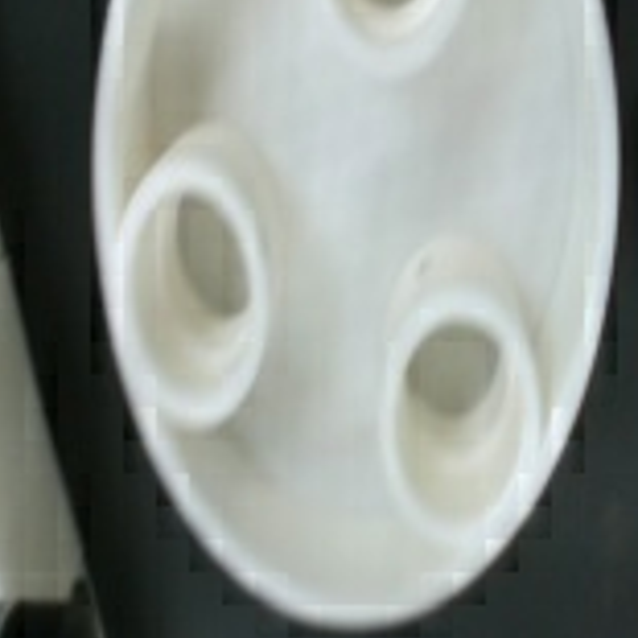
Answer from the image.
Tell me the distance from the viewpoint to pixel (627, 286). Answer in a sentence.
The depth of pixel (627, 286) is 153 mm.
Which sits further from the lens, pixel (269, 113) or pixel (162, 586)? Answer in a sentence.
Between pixel (269, 113) and pixel (162, 586), the one that lies farther from the camera is pixel (162, 586).
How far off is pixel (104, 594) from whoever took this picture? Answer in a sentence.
Pixel (104, 594) sits 190 mm from the camera.
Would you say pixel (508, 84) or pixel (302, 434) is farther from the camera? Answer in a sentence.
Depth comparison of pixel (508, 84) and pixel (302, 434): the farther is pixel (302, 434).
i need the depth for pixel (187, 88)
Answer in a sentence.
Relative to the camera, pixel (187, 88) sits at a depth of 145 mm.
